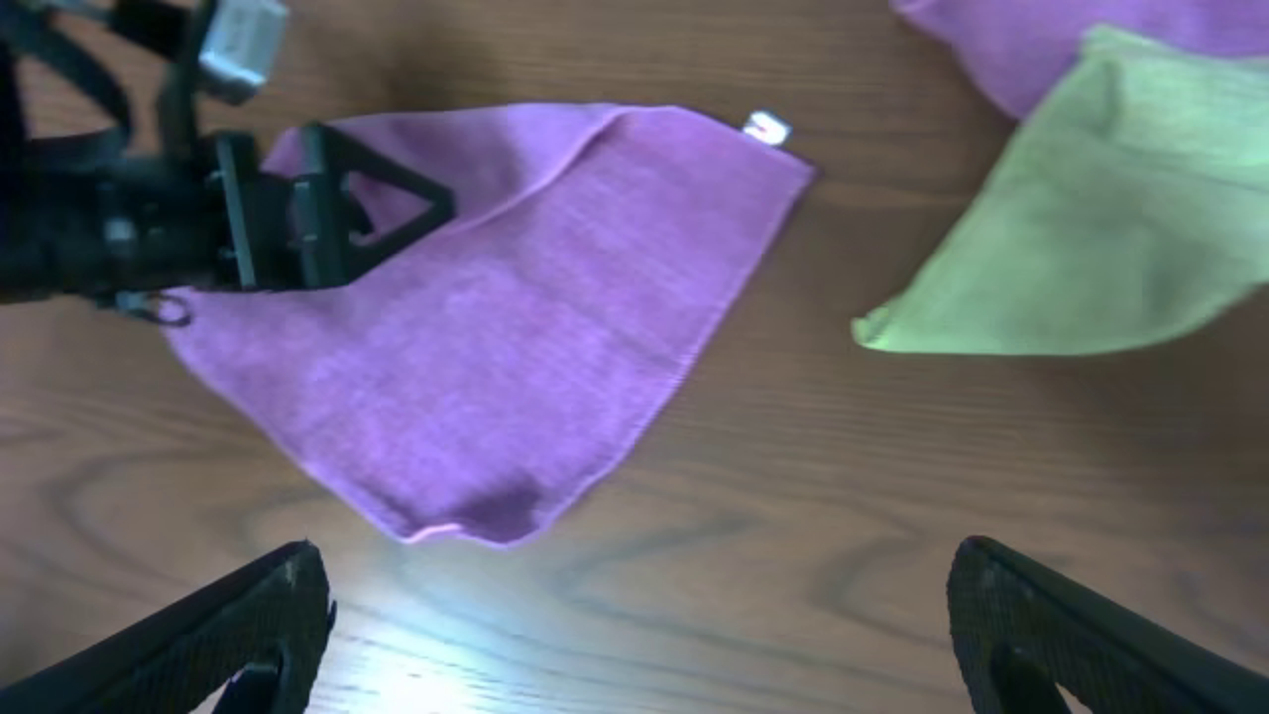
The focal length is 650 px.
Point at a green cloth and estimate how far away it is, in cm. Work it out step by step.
Location: (1103, 248)
Edges: (1061, 84), (1061, 354)
Span in pixels = 354 − 84 = 270 px
Physical span ≈ 14.7 cm
Distance = focal length × physical span ÷ span in pixels = 650 × 14.7 ÷ 270 = 35.4 cm
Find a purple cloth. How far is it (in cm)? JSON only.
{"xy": [1016, 38], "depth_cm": 35.9}
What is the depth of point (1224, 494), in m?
0.32
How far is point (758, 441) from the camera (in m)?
0.35
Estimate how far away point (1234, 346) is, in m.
0.34
